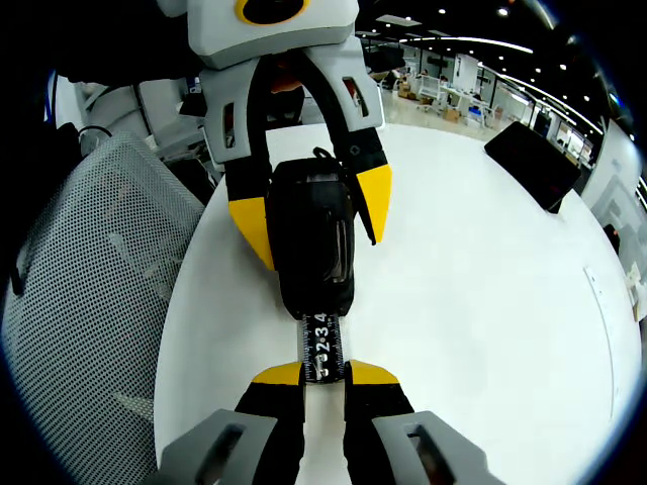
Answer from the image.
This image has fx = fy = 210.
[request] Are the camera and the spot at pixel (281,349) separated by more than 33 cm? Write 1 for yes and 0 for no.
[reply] 0
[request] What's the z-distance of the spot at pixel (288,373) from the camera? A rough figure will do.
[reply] About 9 cm.
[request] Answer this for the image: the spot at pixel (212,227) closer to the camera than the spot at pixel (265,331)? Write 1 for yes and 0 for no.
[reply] 0
